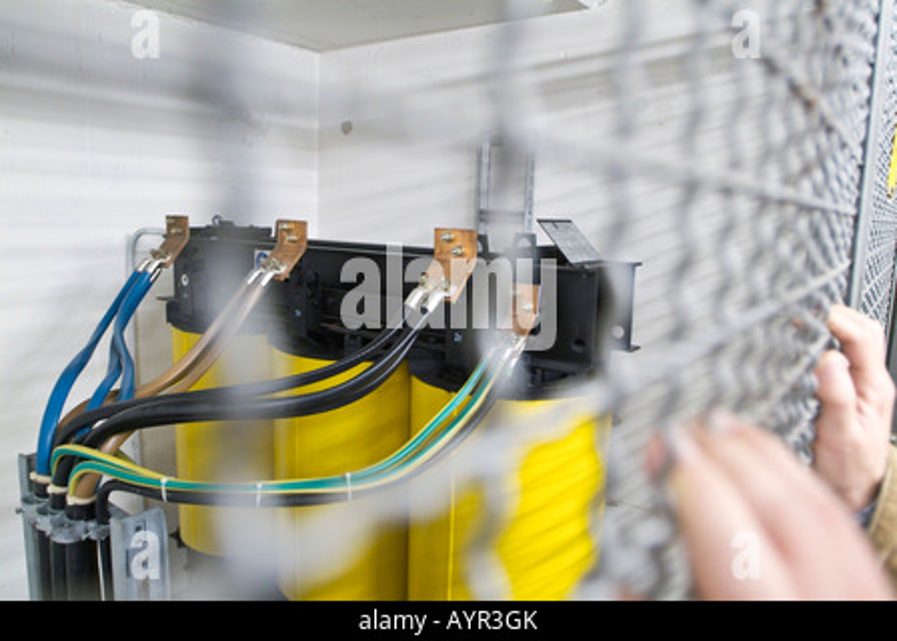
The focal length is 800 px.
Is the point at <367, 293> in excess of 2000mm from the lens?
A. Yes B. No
B. No
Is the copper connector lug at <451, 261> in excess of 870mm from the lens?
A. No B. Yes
B. Yes
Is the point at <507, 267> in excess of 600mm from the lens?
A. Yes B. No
A. Yes
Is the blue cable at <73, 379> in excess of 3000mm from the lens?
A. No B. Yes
A. No
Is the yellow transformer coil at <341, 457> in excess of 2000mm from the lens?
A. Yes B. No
B. No
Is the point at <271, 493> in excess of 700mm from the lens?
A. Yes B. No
A. Yes
